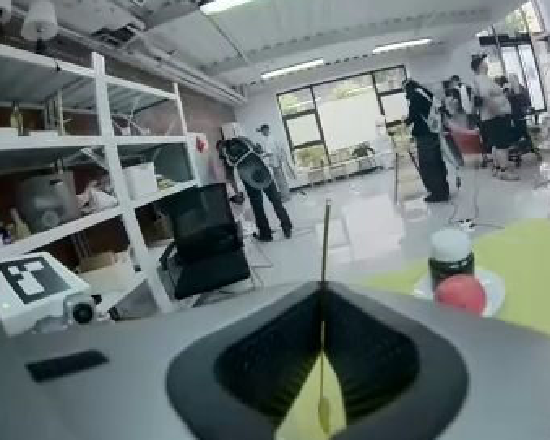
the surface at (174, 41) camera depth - 2.412 meters
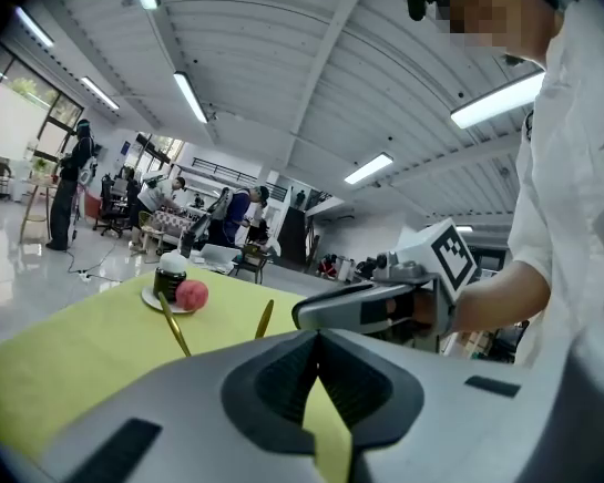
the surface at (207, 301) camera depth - 0.389 meters
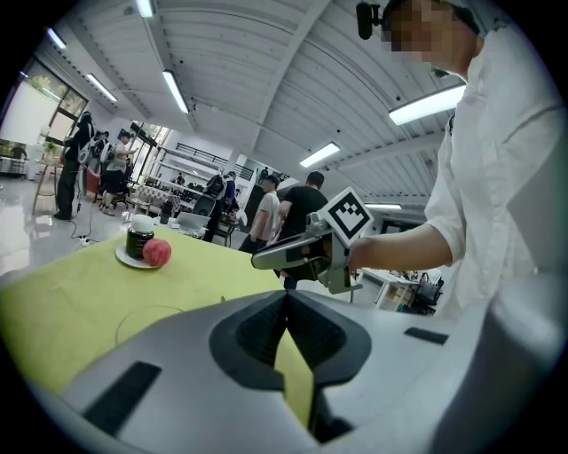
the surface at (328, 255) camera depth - 0.194 meters
